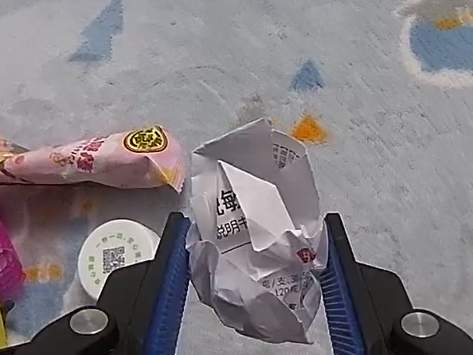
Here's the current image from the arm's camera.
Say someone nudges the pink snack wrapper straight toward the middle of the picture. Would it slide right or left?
right
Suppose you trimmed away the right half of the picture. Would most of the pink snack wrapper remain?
yes
